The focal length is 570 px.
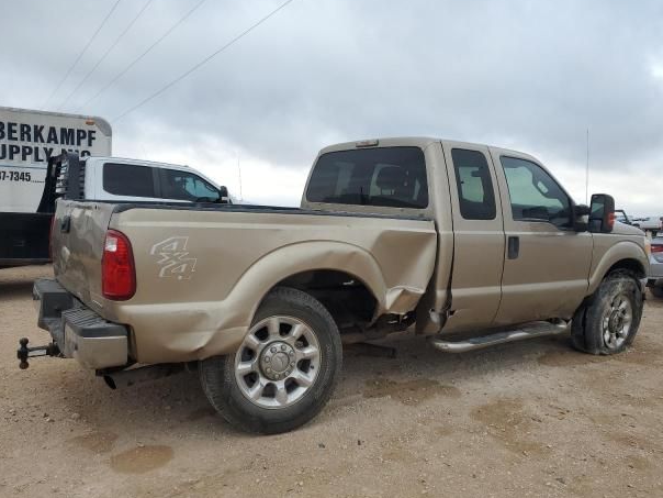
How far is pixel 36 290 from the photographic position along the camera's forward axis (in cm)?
394

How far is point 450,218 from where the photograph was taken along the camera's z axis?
415cm

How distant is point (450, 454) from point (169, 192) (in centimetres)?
684

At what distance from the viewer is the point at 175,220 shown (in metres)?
2.98

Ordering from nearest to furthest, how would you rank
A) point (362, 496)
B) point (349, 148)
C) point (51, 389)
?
1. point (362, 496)
2. point (51, 389)
3. point (349, 148)

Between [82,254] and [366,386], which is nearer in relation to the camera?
[82,254]

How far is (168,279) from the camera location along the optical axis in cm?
298

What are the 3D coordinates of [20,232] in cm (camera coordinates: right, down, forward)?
(-441, -23, 806)

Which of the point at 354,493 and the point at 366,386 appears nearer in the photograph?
the point at 354,493

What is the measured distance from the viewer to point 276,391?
346cm

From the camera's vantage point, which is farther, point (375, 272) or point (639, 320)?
point (639, 320)

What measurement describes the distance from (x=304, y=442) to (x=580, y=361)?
322 centimetres

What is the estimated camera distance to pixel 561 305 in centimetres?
513

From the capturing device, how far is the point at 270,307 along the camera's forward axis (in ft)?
11.1

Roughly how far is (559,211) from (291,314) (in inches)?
112

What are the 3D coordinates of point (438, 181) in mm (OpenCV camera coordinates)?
(786, -492, 4185)

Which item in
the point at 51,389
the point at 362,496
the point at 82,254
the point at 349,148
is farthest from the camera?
the point at 349,148

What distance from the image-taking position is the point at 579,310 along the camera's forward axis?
18.3ft

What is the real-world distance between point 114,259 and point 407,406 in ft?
7.48

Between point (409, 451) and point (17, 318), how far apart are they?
17.9 ft

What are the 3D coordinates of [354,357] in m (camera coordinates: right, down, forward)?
(0.21, 0.99, 5.22)

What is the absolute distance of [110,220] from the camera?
9.60ft

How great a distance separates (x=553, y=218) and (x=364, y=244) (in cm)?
216
